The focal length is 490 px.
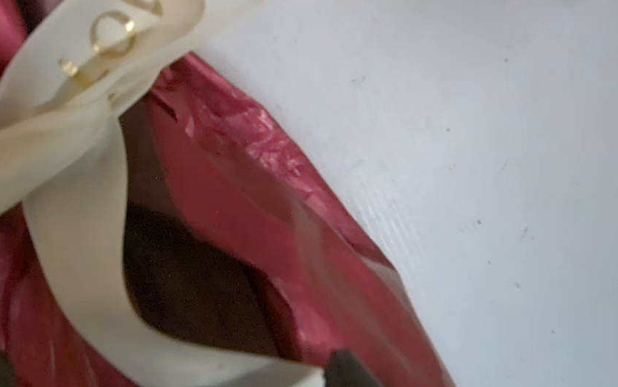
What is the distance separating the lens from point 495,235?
237 millimetres

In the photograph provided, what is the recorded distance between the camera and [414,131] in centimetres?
20.8

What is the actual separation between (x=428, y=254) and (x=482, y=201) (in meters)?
0.033

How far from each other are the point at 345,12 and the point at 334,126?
4.0cm

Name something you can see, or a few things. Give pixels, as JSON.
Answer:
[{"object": "cream printed ribbon", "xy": [4, 176]}]

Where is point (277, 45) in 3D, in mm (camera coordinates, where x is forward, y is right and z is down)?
(170, -11, -48)

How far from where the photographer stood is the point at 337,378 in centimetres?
9.8

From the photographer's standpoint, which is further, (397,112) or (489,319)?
(489,319)

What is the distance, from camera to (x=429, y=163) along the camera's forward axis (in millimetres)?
214

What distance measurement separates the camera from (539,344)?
0.258 m

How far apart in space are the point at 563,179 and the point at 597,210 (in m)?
0.026

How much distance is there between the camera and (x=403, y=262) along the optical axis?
21.2 cm

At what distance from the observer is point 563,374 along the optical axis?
0.268 m

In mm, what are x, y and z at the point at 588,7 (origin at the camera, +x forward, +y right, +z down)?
(257, 123, -82)

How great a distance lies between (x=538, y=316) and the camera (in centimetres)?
25.6

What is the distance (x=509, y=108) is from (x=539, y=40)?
0.033 m
